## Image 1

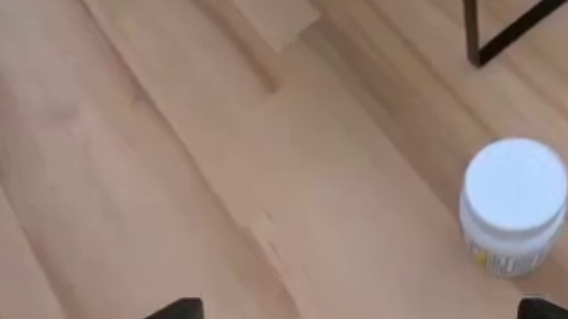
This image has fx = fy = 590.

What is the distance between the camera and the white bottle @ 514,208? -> 24.9 cm
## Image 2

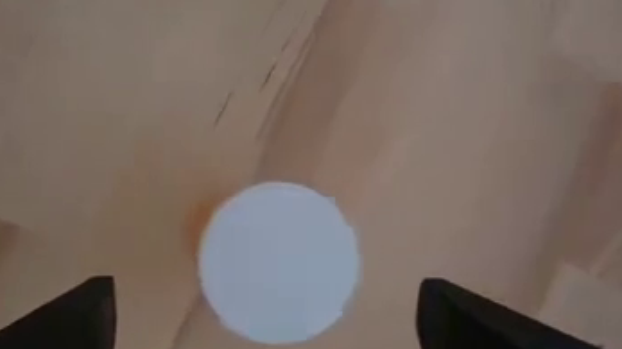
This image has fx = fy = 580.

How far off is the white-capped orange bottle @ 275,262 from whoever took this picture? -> 15.7 cm
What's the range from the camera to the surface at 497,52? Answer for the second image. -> 25.5 cm
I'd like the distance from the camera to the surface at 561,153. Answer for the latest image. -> 26.5 cm
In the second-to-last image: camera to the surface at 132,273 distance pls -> 40.6 cm
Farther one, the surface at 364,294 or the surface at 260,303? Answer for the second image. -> the surface at 364,294
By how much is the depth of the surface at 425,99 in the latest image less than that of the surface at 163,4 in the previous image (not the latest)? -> 23.7 cm
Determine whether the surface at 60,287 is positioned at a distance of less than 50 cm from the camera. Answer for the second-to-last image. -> yes
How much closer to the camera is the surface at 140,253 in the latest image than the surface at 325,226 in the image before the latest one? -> 16.3 cm
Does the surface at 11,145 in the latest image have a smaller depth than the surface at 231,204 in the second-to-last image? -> yes
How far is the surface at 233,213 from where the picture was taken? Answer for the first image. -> 39.8 cm
